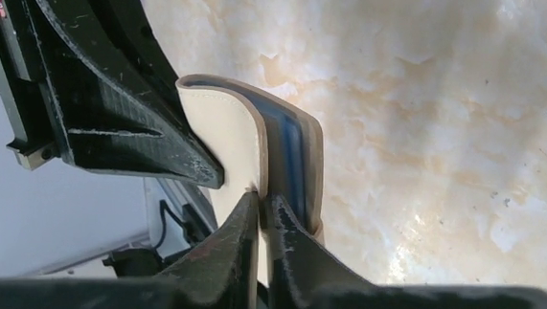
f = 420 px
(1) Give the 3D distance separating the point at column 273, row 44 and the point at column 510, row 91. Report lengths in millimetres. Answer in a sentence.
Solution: The real-world distance between the point at column 273, row 44 and the point at column 510, row 91 is approximately 198 millimetres.
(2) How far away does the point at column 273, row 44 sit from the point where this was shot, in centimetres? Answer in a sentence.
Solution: The point at column 273, row 44 sits 34.3 centimetres from the camera.
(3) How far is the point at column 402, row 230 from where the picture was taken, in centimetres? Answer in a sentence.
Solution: Relative to the camera, the point at column 402, row 230 sits at a depth of 27.5 centimetres.
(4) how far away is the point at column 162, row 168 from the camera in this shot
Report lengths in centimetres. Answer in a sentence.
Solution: Looking through the camera, the point at column 162, row 168 is about 20.1 centimetres away.
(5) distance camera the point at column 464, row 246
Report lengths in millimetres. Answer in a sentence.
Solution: The range from the camera to the point at column 464, row 246 is 236 millimetres.
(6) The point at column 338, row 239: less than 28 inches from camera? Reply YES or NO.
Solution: YES
